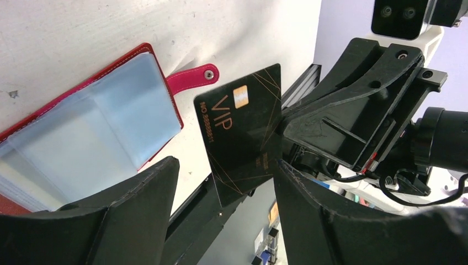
1. Give the vector from the gripper fingertips to the credit card in inches, in the camera frame with x forward, y right, z up.
-0.9, 0.3, 1.2
